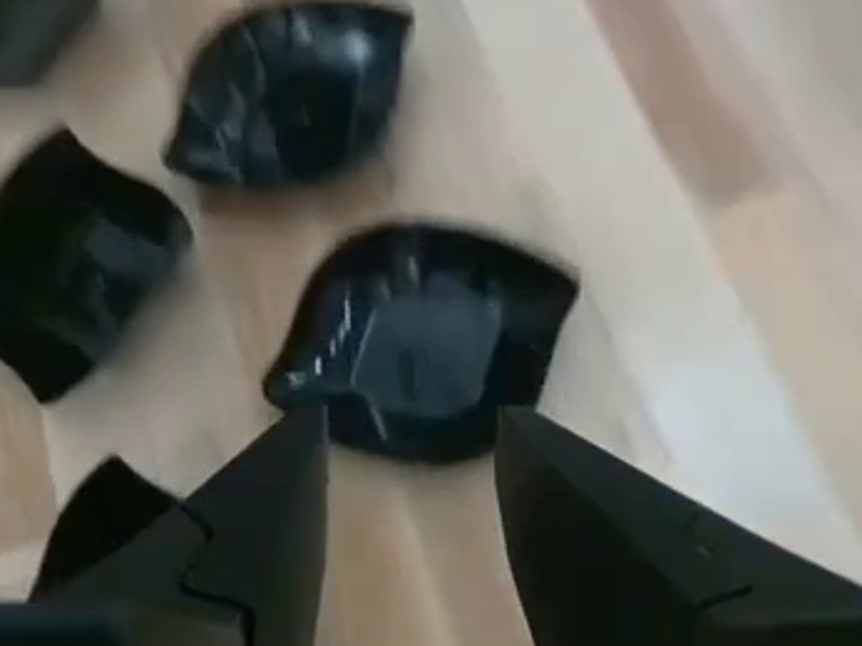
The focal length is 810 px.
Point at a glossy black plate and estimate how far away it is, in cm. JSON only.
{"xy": [431, 311], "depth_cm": 27.6}
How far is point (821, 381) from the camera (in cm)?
27.3
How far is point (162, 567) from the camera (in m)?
0.06
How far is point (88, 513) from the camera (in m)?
0.28
